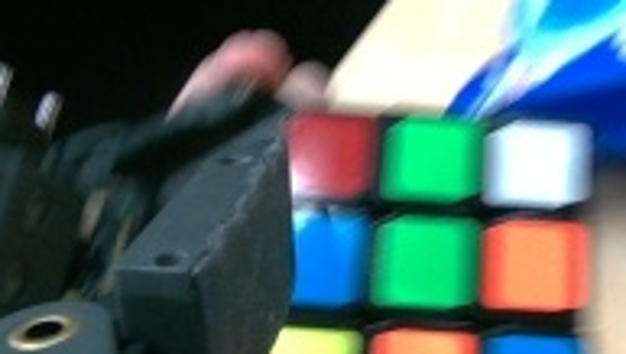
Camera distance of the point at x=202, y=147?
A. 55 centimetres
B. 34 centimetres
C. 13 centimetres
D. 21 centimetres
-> D.
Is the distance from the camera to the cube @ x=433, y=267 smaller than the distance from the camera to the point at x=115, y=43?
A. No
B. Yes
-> B.
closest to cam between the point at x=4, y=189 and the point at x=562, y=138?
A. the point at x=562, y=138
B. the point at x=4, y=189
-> A.
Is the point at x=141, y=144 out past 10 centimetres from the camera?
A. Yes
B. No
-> A.
